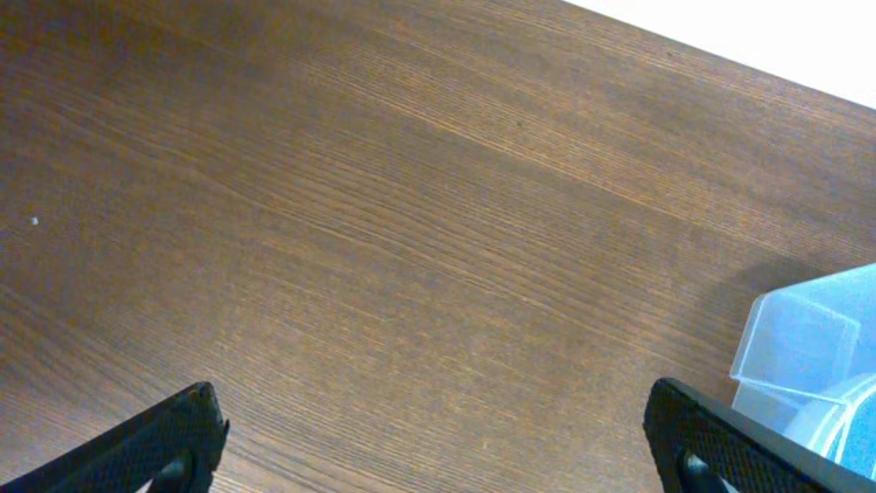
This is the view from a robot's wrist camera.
Along the viewing direction, how far away is the container @ <804, 363>? (in cm)
Answer:
Approx. 30.6 cm
Where's the container @ <804, 363> relative to the claw, left or right?
Answer:
Right
